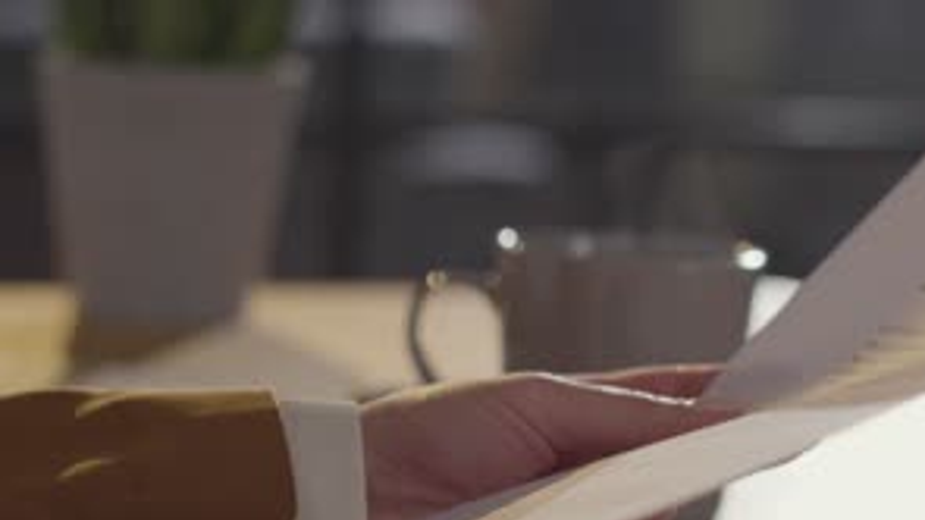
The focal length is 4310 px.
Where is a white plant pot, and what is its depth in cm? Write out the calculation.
Location: (164, 183)
Edges: (136, 327), (189, 70)
Apparent span = √((189 − 136)² + (327 − 70)²) = 262 px
Real span ≈ 12.7 cm
Depth = focal length × real span ÷ apparent span = 4310 × 12.7 ÷ 262 = 208.9 cm
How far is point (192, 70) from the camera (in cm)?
207.1
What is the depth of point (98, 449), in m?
1.36
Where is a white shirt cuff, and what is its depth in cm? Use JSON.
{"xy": [327, 509], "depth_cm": 136.9}
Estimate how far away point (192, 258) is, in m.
2.10
